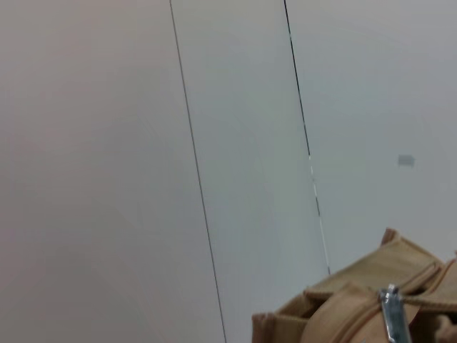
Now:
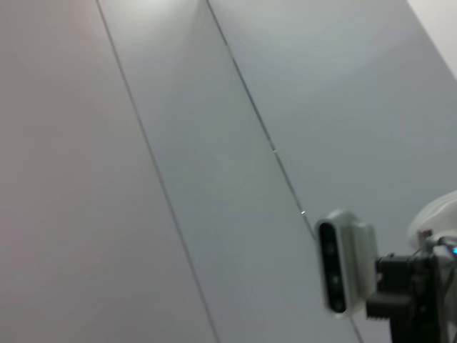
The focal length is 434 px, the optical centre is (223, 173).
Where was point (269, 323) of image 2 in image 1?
[251, 192]
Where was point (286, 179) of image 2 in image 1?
[294, 61]
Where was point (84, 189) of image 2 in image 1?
[98, 13]
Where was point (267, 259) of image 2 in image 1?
[261, 135]
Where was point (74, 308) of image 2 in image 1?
[78, 133]
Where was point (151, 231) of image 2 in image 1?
[159, 78]
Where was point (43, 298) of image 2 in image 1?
[49, 116]
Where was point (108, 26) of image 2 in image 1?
out of view
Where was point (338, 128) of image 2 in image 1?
[364, 17]
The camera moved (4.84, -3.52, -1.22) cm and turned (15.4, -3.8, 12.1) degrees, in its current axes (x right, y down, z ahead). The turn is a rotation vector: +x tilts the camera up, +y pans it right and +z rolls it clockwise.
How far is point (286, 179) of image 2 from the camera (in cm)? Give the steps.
In image 1: (294, 61)
Lens distortion: small
Corrected for the turn = (294, 61) rotated by (-15.4, 3.8, -12.1) degrees = (308, 164)
Disparity in x = 308 − 286 = 22 px
Pixels from centre = 308 − 223 = 85 px
Depth = (focal length × move right − pixels from centre × move ahead) ÷ disparity = (434 × 4.84 − 85 × (-1.22)) ÷ 22 = (2100.56 − (-103.7)) ÷ 22 = 2204.26 ÷ 22 = 100.2 cm
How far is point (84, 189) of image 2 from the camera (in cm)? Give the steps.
In image 1: (98, 13)
Lens distortion: small
Corrected for the turn = (98, 13) rotated by (-15.4, 3.8, -12.1) degrees = (117, 161)
Disparity in x = 117 − 84 = 33 px
Pixels from centre = 117 − 223 = -106 px
Depth = (focal length × move right − pixels from centre × move ahead) ÷ disparity = (434 × 4.84 − (-106) × (-1.22)) ÷ 33 = (2100.56 − 129.32) ÷ 33 = 1971.24 ÷ 33 = 59.7 cm
